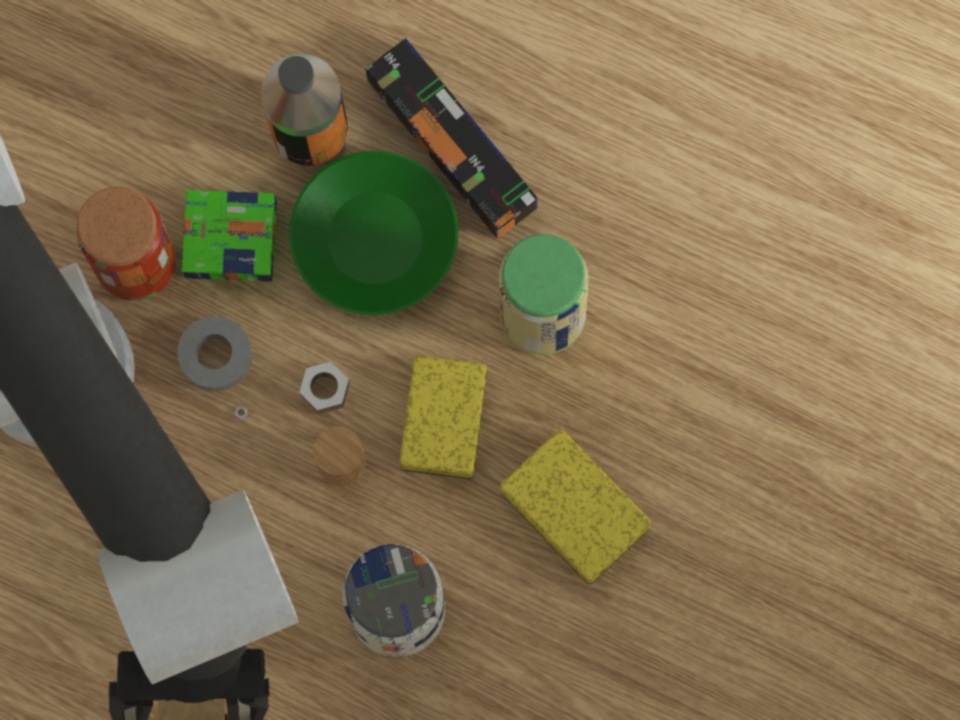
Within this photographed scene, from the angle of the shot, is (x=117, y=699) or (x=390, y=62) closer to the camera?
(x=117, y=699)

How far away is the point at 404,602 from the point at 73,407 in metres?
0.465

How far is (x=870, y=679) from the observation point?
2.680 meters

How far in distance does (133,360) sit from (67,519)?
0.497 ft

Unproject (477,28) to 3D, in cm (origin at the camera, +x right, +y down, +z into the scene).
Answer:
(-0.2, -30.0, 281.1)

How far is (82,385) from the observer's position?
7.243 ft

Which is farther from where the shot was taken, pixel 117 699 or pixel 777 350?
pixel 777 350

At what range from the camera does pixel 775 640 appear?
268.9cm

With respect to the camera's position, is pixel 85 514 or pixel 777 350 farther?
pixel 777 350

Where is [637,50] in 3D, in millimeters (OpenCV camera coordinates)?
(142, -279, 2804)

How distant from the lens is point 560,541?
2.677m

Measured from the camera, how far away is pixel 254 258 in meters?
2.741

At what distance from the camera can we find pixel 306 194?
2.758 m

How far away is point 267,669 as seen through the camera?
2691 mm

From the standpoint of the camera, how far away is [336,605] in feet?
8.864

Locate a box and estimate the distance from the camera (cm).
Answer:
(451, 138), 275.0 cm

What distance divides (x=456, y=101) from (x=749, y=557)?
478mm

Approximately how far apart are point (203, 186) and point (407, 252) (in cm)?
19.4
